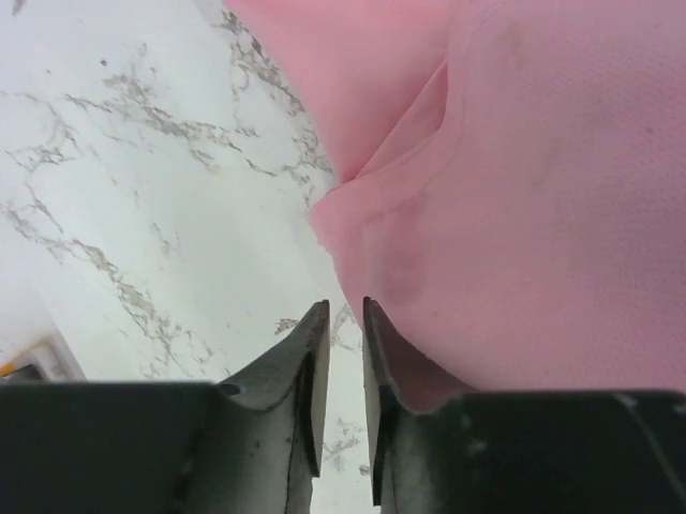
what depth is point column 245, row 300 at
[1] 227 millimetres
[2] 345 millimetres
1
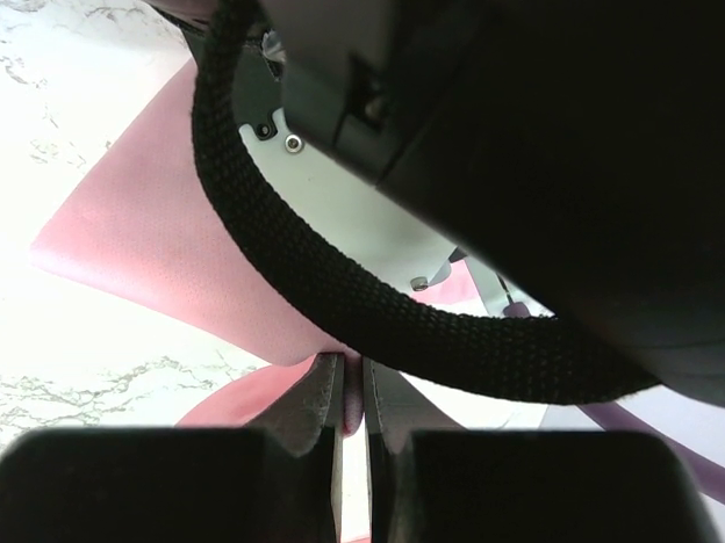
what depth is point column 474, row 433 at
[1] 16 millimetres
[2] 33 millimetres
2
